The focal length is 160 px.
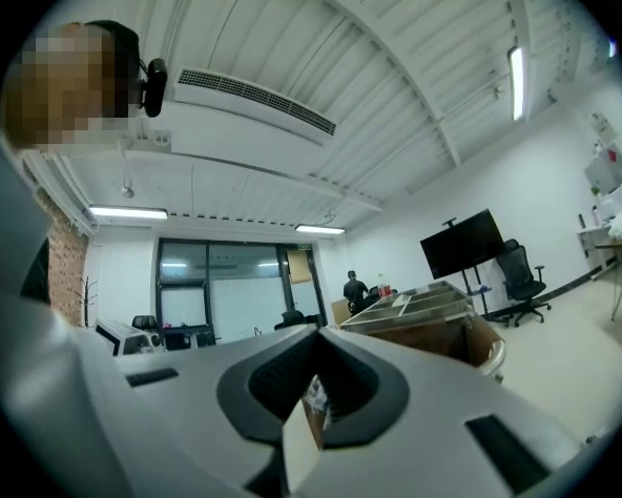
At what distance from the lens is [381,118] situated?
1.464 metres

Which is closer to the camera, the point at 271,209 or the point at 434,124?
the point at 434,124

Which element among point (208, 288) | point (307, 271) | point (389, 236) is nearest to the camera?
point (208, 288)

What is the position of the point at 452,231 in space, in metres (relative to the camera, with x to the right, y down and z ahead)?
(2.217, -0.259, 1.972)

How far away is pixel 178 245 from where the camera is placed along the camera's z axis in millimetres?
2664

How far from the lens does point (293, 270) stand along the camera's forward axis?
151.03 inches

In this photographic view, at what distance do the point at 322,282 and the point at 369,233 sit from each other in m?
1.700

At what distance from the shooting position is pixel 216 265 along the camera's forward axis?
297.1 centimetres

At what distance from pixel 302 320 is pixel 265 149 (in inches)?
76.54

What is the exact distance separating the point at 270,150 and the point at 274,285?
109.83 inches

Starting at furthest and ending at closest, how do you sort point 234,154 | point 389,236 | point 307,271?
point 307,271 → point 389,236 → point 234,154

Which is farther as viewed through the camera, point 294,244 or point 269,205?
point 294,244

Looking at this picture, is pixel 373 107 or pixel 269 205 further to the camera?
pixel 269 205

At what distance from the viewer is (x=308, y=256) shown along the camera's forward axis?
13.780 ft

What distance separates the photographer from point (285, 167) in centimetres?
165.0

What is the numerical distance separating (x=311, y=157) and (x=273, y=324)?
312.4 cm

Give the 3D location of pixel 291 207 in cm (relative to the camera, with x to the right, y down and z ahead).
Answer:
(-38.3, -81.2, 302.6)

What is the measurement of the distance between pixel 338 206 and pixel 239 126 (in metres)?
2.513

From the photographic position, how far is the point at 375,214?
363.4cm

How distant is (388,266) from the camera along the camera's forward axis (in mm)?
3341

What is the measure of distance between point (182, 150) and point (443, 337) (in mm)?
2053

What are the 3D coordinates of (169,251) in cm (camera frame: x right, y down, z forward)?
(-277.5, 7.0, 253.8)

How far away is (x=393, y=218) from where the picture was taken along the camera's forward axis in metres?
3.255
